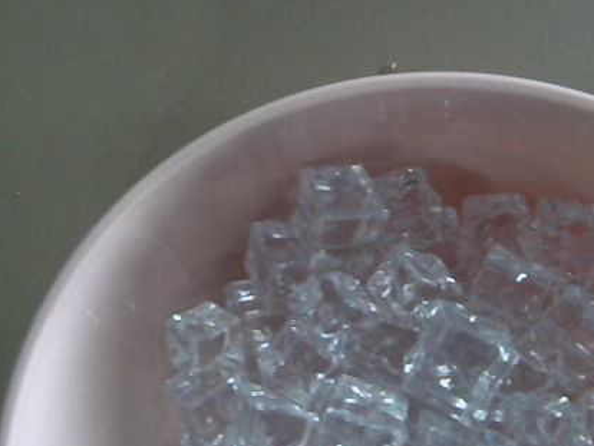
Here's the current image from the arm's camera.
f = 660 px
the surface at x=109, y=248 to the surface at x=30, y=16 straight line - 0.146 metres
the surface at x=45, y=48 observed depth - 0.258 metres
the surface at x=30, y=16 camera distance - 0.259 metres
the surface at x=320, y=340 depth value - 0.201 metres
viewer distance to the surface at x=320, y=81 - 0.243 metres
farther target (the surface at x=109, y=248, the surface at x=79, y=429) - the surface at x=79, y=429
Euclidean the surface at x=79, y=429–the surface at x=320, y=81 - 0.141 metres
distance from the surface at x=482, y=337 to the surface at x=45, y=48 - 0.195 metres
